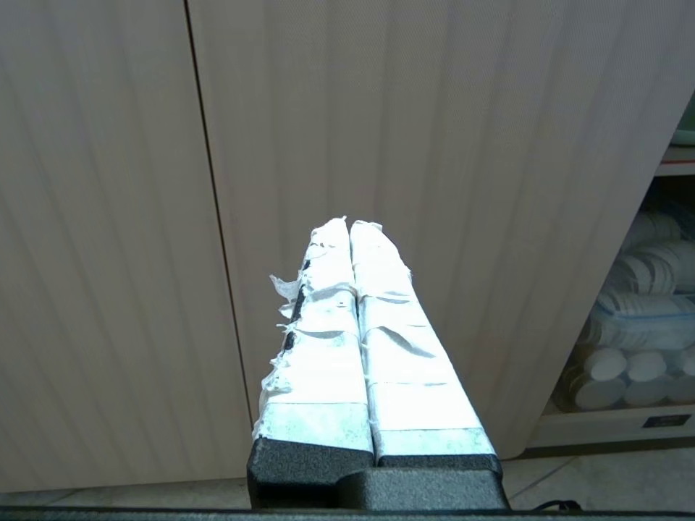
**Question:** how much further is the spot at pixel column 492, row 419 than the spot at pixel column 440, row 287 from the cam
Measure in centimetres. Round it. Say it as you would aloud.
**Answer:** eighteen centimetres

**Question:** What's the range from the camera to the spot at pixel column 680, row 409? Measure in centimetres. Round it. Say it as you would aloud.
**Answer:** seventy-eight centimetres

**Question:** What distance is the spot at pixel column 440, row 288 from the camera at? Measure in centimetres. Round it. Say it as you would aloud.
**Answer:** fifty-two centimetres

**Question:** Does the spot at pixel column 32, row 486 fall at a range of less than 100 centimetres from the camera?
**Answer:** yes

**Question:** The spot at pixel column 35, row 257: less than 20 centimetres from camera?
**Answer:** no

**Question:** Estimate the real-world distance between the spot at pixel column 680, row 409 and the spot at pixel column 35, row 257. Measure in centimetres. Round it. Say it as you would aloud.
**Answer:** ninety-two centimetres

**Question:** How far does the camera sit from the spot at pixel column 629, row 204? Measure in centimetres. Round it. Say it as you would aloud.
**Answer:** forty-nine centimetres

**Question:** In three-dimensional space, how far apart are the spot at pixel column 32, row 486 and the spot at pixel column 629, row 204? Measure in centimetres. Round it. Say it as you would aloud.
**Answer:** eighty-nine centimetres

